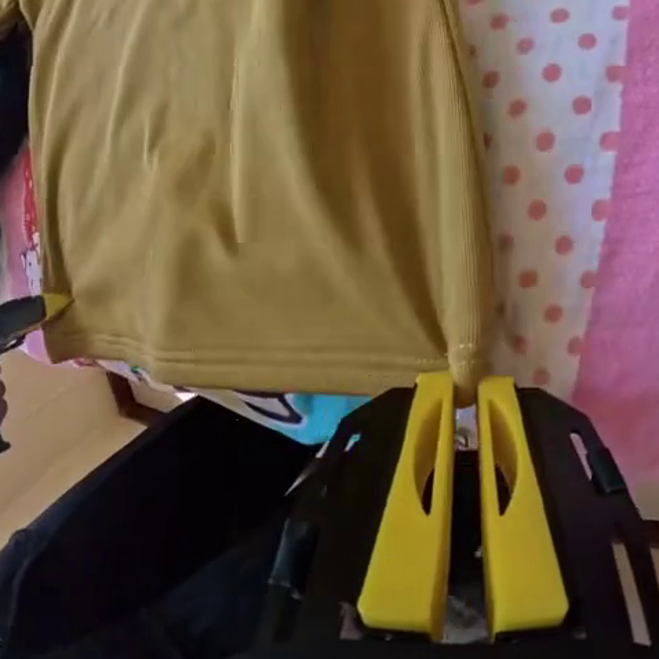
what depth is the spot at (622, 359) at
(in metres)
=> The spot at (622, 359) lies at roughly 0.131 m from the camera.
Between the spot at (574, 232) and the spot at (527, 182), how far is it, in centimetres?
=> The straight-line distance between the spot at (527, 182) and the spot at (574, 232) is 2.8 cm.
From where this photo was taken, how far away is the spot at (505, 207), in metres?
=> The spot at (505, 207) sits 0.145 m from the camera.
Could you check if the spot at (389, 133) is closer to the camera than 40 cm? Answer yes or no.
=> Yes
